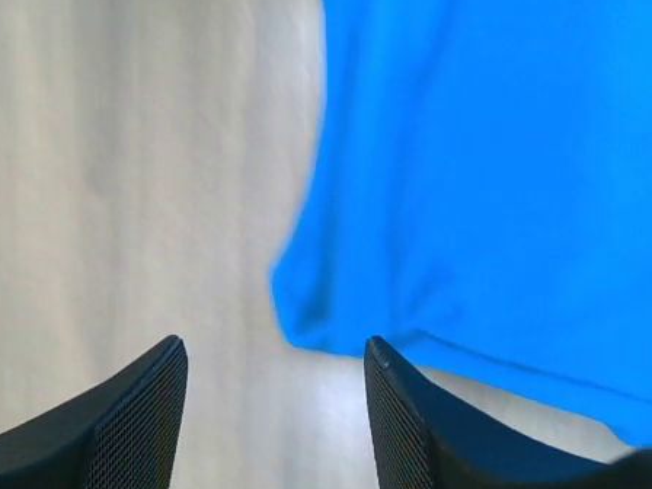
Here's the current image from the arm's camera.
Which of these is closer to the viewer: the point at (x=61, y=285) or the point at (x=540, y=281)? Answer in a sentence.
The point at (x=540, y=281) is closer.
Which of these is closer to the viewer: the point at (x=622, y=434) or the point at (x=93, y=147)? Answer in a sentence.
The point at (x=622, y=434) is closer.
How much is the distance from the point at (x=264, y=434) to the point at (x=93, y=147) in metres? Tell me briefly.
Best guess: 0.150 m.
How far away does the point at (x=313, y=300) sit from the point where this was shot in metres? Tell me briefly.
0.236 m or so.
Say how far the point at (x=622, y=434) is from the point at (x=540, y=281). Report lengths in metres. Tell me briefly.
approx 0.067 m
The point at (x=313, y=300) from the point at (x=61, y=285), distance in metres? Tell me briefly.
Roughly 0.122 m.
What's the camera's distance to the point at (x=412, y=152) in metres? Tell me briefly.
0.222 m.
